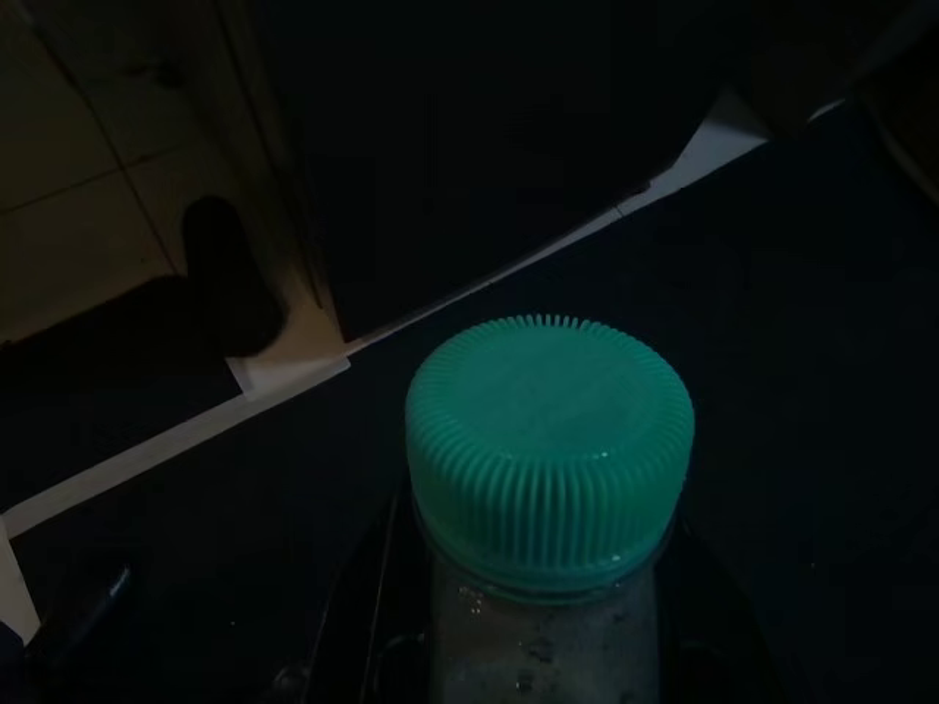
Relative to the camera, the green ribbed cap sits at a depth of 0.06 metres.
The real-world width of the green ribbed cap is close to 0.03 metres.
